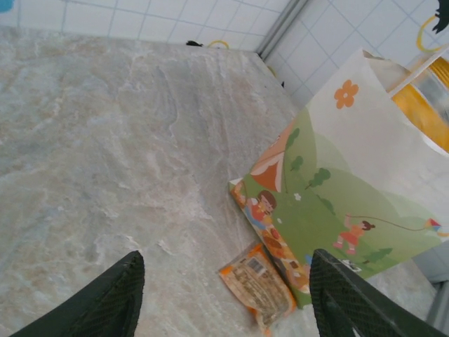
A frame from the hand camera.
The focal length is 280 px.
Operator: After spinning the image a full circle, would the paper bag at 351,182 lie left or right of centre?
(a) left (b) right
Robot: (b)
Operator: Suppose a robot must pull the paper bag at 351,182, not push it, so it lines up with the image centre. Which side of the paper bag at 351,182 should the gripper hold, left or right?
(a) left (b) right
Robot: (a)
